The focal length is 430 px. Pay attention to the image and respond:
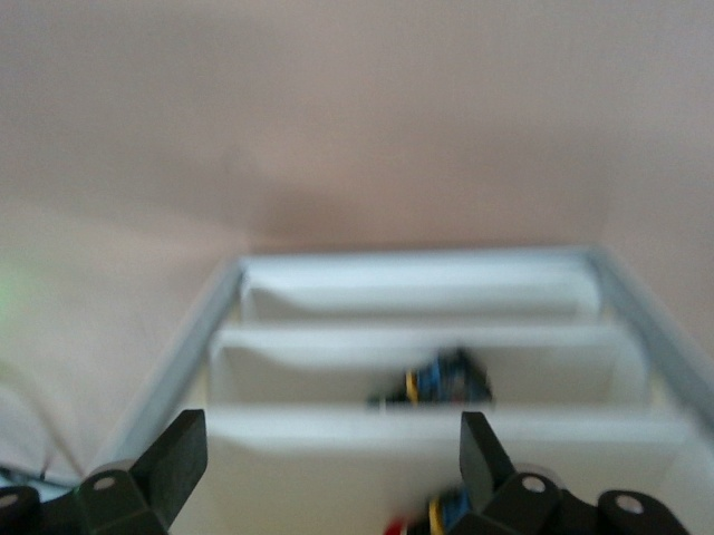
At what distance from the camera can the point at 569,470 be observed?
21.7cm

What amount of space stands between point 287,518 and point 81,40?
32.3 centimetres

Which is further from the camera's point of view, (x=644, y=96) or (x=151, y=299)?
(x=151, y=299)

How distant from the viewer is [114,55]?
27.3cm

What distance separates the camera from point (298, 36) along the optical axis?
257 millimetres

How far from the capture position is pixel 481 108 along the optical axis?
0.888 feet

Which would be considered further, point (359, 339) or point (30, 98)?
point (30, 98)

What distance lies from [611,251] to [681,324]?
0.099m

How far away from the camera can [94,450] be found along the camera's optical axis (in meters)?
0.531

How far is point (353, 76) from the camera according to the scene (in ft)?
0.876

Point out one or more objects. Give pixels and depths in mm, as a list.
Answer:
- drawer [446,447]: 211 mm

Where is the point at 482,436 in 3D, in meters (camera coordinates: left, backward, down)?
(-0.036, -0.129, 0.049)

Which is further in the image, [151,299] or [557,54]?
[151,299]

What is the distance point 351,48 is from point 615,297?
231mm

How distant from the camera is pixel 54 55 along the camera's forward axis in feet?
0.908

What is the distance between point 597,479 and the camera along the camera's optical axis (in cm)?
22.1

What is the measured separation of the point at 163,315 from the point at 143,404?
7.72 inches

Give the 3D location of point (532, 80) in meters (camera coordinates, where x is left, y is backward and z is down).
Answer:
(-0.104, -0.259, -0.116)
